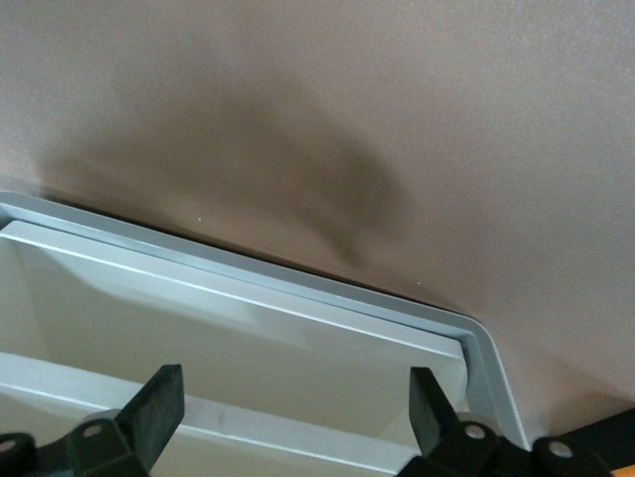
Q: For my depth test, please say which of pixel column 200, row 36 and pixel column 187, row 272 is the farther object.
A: pixel column 187, row 272
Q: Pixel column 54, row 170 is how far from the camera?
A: 7.7 inches
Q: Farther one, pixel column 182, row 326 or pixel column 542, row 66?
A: pixel column 182, row 326
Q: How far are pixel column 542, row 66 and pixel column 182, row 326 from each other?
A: 8.6 inches
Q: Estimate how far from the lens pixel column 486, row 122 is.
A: 6.1 inches
